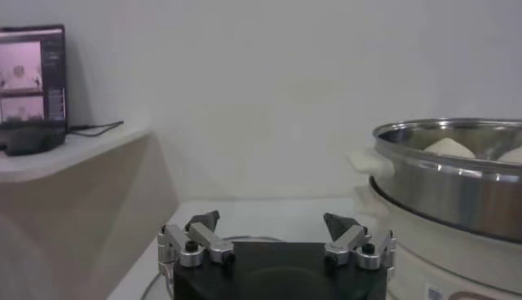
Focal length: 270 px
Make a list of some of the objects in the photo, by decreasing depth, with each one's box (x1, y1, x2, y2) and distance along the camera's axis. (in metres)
1. black cable: [69, 121, 124, 137], 0.669 m
2. black tablet: [0, 25, 67, 129], 0.655 m
3. white steamed bun: [425, 138, 476, 159], 0.406 m
4. white electric steamer pot: [348, 118, 522, 300], 0.268 m
5. stainless steel steamer basket: [370, 118, 522, 244], 0.247 m

